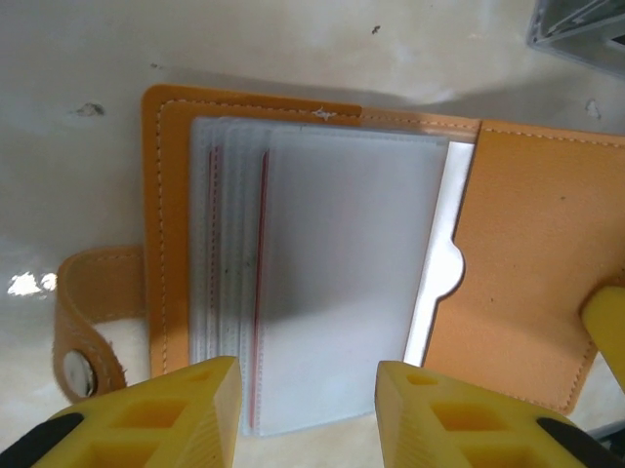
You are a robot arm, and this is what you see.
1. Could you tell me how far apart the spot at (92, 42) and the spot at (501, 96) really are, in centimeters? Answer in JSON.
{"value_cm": 12.6}
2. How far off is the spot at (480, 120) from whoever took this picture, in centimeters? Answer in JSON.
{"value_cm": 12.3}
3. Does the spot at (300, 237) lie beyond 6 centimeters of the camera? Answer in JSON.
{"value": true}
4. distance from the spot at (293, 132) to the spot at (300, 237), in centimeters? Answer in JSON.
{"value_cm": 2.8}
